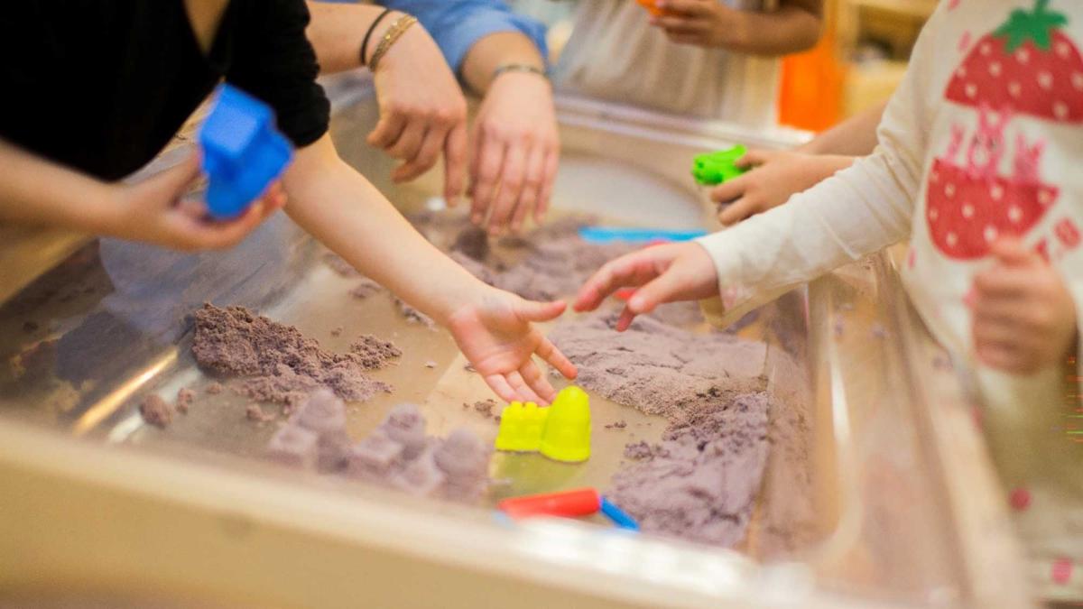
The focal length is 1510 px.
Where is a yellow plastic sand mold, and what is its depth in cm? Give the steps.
Position in the image: (549, 427)
Opposite edges: (497, 432), (589, 423)
Size in pixels = √((589 - 497)² + (432 - 423)²) = 92 px
Real size ≈ 6.4 cm
Distance = focal length × real size / size in pixels = 1510 × 6.4 / 92 = 105.0 cm
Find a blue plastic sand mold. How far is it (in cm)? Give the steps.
Position in the image: (239, 152)
Opposite edges: (234, 216), (245, 93)
Size in pixels = √((245 - 234)² + (216 - 93)²) = 123 px
Real size ≈ 7.1 cm
Distance = focal length × real size / size in pixels = 1510 × 7.1 / 123 = 87.2 cm
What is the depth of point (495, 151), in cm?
133.8
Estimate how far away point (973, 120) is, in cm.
99.8
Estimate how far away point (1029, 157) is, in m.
0.960
